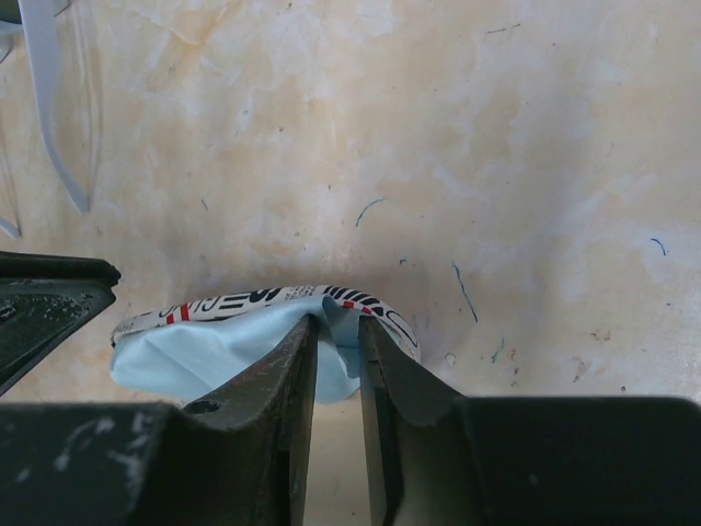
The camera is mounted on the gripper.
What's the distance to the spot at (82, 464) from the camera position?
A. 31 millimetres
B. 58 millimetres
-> A. 31 millimetres
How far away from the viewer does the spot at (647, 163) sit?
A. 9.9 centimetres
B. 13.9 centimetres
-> B. 13.9 centimetres
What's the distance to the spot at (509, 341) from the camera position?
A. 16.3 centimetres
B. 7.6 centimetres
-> A. 16.3 centimetres
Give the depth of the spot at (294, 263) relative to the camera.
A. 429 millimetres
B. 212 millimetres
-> B. 212 millimetres
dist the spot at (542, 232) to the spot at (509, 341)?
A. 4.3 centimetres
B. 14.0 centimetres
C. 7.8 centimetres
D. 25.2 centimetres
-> A. 4.3 centimetres
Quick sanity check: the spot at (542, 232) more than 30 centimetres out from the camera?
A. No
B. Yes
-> A. No
